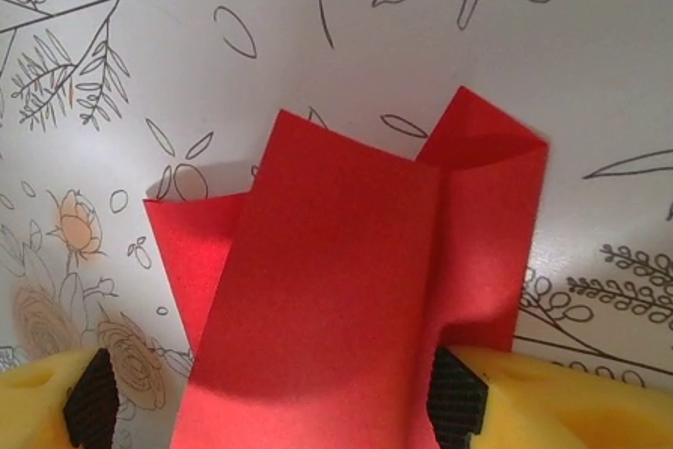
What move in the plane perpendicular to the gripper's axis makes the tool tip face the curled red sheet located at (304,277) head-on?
0.2 in to the right and 0.5 in up in the gripper's frame.

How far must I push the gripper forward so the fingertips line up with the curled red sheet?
Something like 0.3 in.

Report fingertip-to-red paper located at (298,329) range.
It measures 0.3 in.

